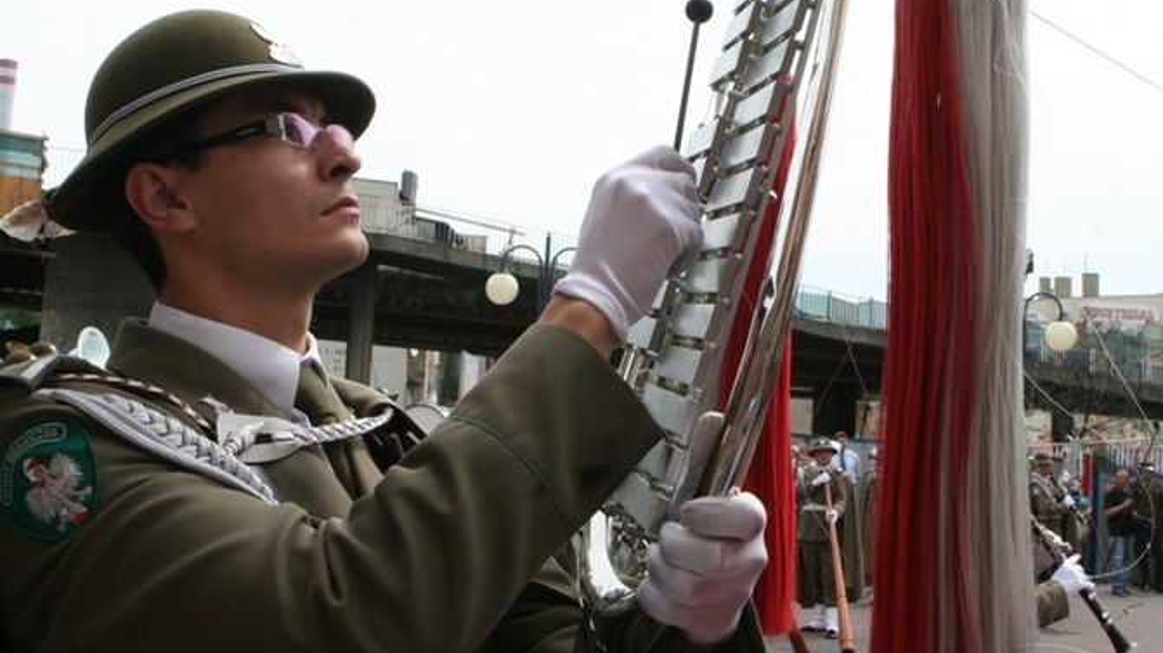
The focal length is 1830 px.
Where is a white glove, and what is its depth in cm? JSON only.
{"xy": [635, 236], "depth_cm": 132.9}
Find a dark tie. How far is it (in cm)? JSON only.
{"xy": [337, 451], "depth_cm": 160.6}
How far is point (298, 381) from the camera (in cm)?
162.6
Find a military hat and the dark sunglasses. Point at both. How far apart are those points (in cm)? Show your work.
Military hat: at (182, 87), depth ≈ 154.5 cm
Dark sunglasses: at (271, 129), depth ≈ 156.6 cm
Difference across the image ≈ 7.8 cm
Depth difference = 156.6 - 154.5 = 2.1 cm
Straight-line distance = sqrt(difference across the image^2 + depth difference^2) = sqrt(7.8^2 + 2.1^2) = 8.1 cm
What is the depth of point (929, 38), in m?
1.682
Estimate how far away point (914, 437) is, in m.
1.651
